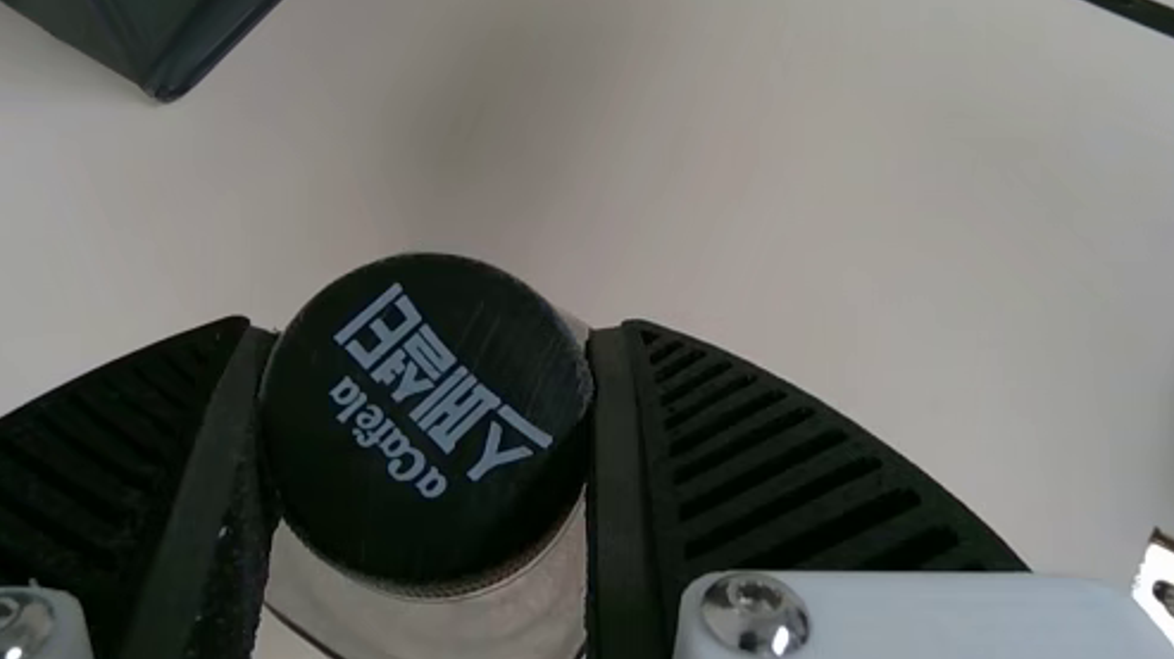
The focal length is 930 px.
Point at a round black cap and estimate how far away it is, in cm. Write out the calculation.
Position in the image: (429, 391)
Edges: (411, 588), (437, 256)
Apparent size = √((437 − 411)² + (588 − 256)²) = 333 px
Real size ≈ 3.9 cm
Distance = focal length × real size / apparent size = 930 × 3.9 / 333 = 10.9 cm
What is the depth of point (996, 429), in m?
0.341
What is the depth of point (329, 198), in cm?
39.1
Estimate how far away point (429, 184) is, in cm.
39.3
